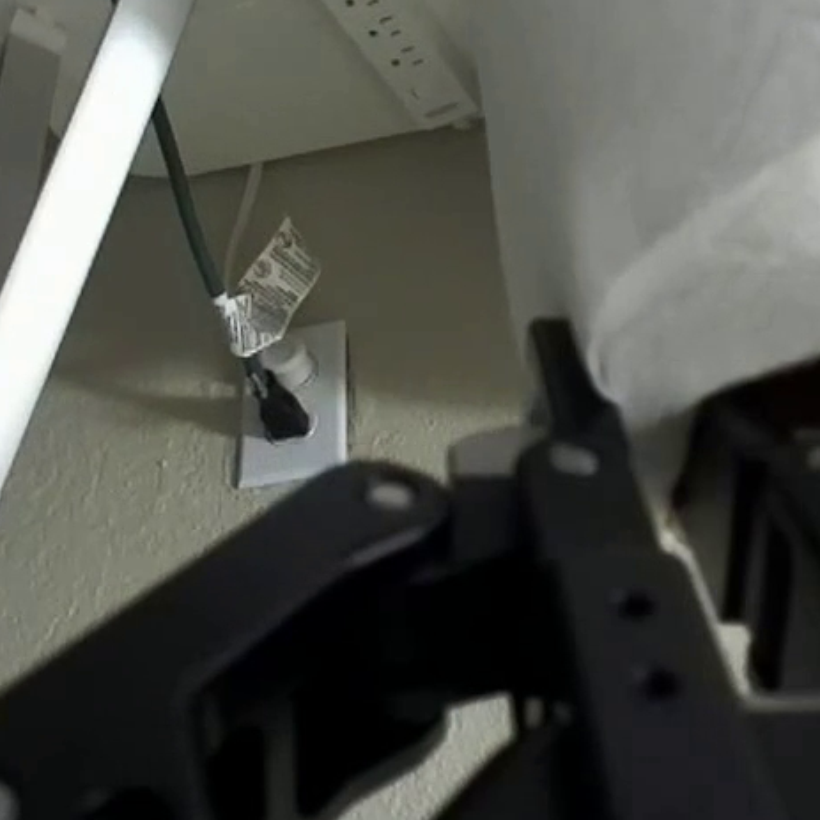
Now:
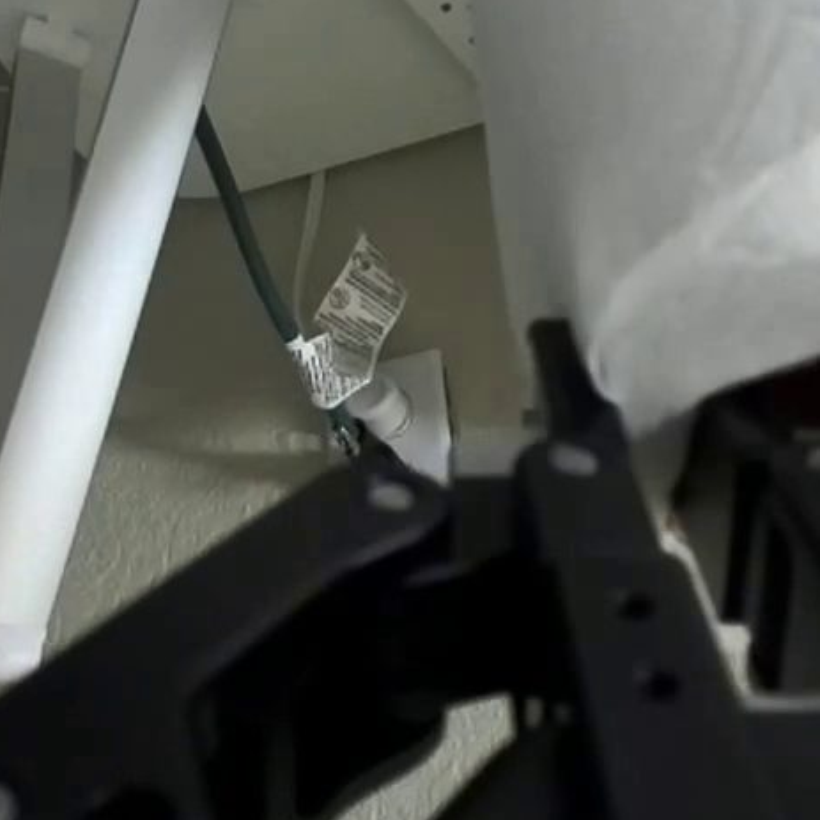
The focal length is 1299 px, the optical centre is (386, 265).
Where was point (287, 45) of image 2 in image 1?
[237, 52]
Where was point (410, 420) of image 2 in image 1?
[314, 377]
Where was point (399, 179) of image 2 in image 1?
[325, 176]
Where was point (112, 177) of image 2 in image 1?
[82, 146]
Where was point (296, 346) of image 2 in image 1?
[221, 301]
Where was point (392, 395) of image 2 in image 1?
[300, 355]
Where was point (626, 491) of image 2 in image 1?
on the gripper
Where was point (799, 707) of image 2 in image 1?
on the gripper
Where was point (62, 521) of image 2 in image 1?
[20, 409]
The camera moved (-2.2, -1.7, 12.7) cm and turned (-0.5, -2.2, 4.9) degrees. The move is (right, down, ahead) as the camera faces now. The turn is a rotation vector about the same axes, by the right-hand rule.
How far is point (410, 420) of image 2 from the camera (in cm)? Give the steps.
Match in image 1: (314, 377)
Lens distortion: small
Without the rotation = (314, 377) rotated by (0.5, 2.2, -4.9) degrees = (373, 369)
Disparity in y = 369 − 420 = -51 px
Pixels from centre = 369 − 265 = 104 px
Depth = (focal length × move down − pixels from centre × move ahead) ÷ disparity = (1299 × (-1.7) − 104 × 12.7) ÷ (-51) = (-2208.3 − 1320.8) ÷ (-51) = -3529.1 ÷ (-51) = 69.2 cm
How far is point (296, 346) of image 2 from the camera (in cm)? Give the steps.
Match in image 1: (221, 301)
Lens distortion: small
Without the rotation = (221, 301) rotated by (0.5, 2.2, -4.9) degrees = (275, 301)
Disparity in y = 301 − 346 = -45 px
Pixels from centre = 301 − 265 = 36 px
Depth = (focal length × move down − pixels from centre × move ahead) ÷ disparity = (1299 × (-1.7) − 36 × 12.7) ÷ (-45) = (-2208.3 − 457.2) ÷ (-45) = -2665.5 ÷ (-45) = 59.2 cm
